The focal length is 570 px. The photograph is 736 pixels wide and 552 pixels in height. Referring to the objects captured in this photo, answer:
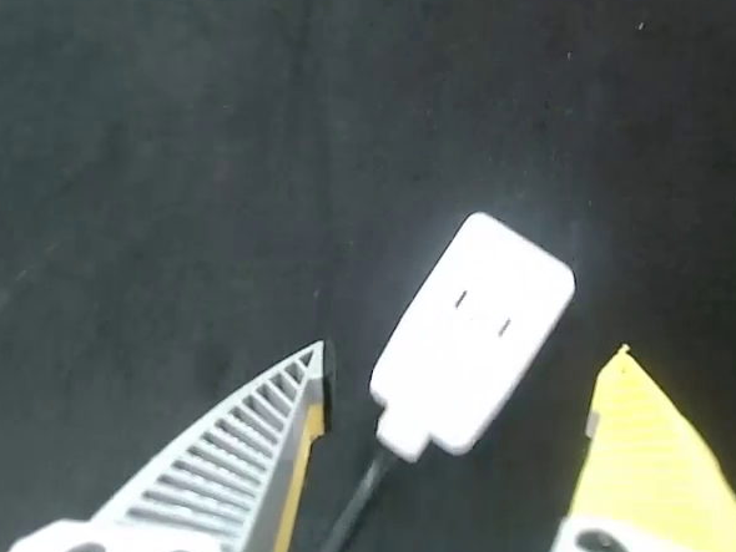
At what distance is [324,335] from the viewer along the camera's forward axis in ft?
0.511

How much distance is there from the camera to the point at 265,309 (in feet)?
0.516

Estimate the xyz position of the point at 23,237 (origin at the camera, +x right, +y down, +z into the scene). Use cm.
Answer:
(-9.9, -1.1, 16.3)

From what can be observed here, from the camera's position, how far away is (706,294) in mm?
154

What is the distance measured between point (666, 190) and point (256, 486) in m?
0.134

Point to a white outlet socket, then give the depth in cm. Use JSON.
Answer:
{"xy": [473, 332], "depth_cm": 13.6}

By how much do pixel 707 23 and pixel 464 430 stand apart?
0.135 metres

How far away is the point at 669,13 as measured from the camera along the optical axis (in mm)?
164

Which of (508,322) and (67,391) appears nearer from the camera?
(508,322)

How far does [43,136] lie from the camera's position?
0.545 ft

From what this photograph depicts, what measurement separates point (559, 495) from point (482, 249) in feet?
0.222

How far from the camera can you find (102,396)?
0.512 feet

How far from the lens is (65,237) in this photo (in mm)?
162

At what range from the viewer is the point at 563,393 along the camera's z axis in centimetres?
15.2

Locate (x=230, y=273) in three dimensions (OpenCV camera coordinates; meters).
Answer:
(-0.039, -0.001, 0.159)

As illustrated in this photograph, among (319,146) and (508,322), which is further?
(319,146)
